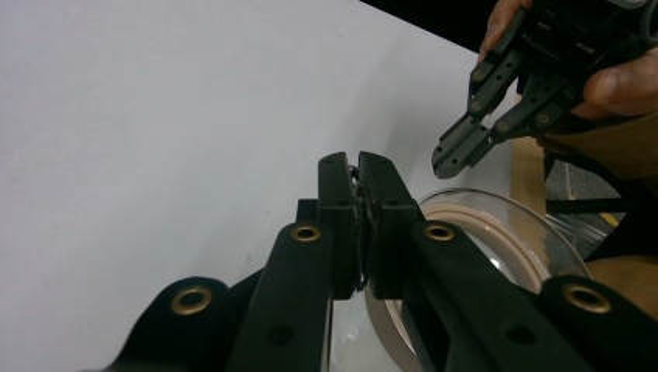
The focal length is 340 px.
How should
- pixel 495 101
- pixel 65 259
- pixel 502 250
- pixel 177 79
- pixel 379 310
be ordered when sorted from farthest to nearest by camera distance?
pixel 177 79
pixel 495 101
pixel 65 259
pixel 502 250
pixel 379 310

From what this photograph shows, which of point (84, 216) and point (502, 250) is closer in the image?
point (502, 250)

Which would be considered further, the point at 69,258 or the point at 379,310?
the point at 69,258

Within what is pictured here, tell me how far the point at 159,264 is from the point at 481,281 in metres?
0.186

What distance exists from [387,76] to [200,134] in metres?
0.216

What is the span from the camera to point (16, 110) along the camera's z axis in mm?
226

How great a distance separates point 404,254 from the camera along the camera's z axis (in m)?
0.082

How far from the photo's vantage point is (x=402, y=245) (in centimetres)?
8.1

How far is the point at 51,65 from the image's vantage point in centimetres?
25.7

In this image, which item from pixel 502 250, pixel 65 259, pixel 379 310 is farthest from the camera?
pixel 65 259

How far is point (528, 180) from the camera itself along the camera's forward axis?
1.090 ft

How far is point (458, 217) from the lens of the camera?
0.152m

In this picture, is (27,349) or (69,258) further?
(69,258)

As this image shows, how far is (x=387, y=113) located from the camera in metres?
0.335

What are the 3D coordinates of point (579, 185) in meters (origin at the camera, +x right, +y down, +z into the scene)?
(0.908, -0.004, 1.212)

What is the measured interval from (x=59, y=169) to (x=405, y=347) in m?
0.229

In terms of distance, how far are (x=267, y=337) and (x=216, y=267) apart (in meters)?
0.164

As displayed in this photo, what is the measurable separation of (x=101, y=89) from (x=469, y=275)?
29.4 cm

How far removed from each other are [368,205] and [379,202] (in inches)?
0.42

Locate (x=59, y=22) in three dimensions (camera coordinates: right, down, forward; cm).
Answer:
(-23.0, -14.0, 28.6)

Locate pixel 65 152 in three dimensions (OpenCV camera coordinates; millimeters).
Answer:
(-172, -22, 218)

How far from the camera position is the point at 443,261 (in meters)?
0.067

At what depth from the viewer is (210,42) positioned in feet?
1.067
